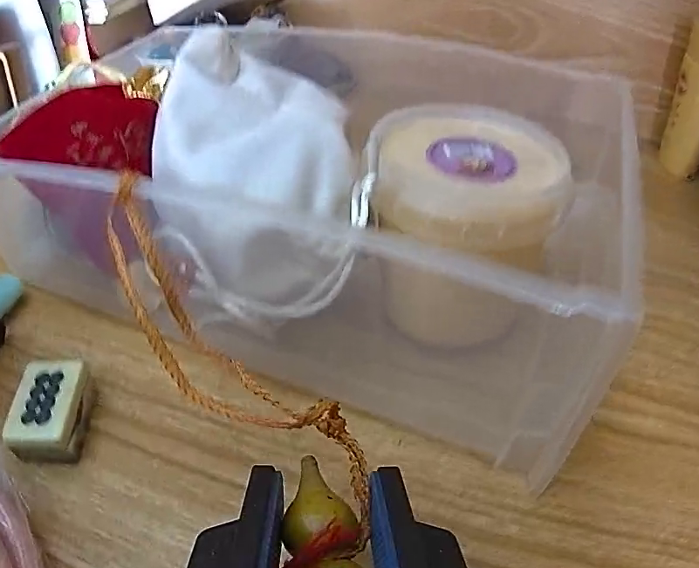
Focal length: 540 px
<question>In this photo, does the box at column 591, row 297 lie less than 160mm from the point the shot was taken from? True or false?</question>
<answer>True</answer>
<question>Which one is more distant from the lens: the round yellow tub at column 473, row 167 or the yellow tube at column 695, row 97?</question>
<answer>yellow tube</answer>
<question>Pick the nearer of the spot at column 650, row 321 and the spot at column 486, row 337.</question>
<answer>spot at column 486, row 337</answer>
<question>If I drew a straight line from the yellow tube at column 695, row 97 to the small green-yellow gourd charm at column 325, row 559, how long would it be (millimeters)?</question>
<answer>319</answer>
<question>At what distance from the camera does the small green-yellow gourd charm at column 325, row 559 appear (millimeters)?</question>
<answer>100</answer>
<question>Depth of the spot at column 324, row 222 from the viewer (millimeters)?</question>
<answer>125</answer>
